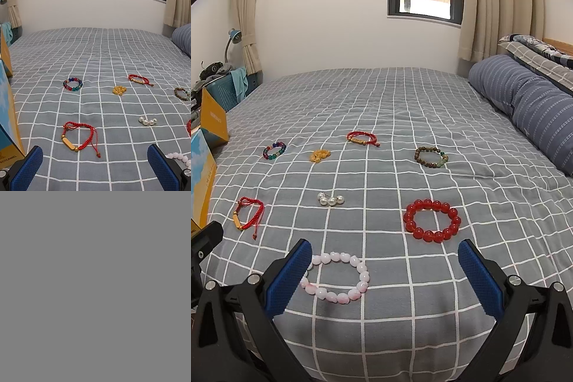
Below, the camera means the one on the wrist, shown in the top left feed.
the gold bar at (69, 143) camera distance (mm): 216
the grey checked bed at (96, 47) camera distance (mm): 759
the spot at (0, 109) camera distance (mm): 155
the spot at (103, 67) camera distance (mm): 502
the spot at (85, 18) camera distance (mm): 1076
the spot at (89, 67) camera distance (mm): 494
